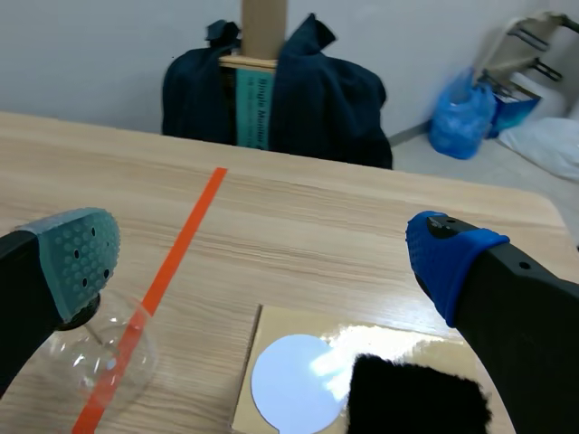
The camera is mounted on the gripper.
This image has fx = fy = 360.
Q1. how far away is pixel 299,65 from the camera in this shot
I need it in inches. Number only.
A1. 23.0

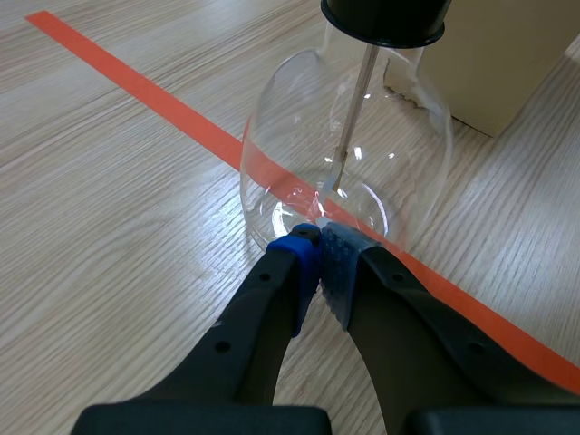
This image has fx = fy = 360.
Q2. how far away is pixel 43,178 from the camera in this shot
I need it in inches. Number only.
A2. 8.1

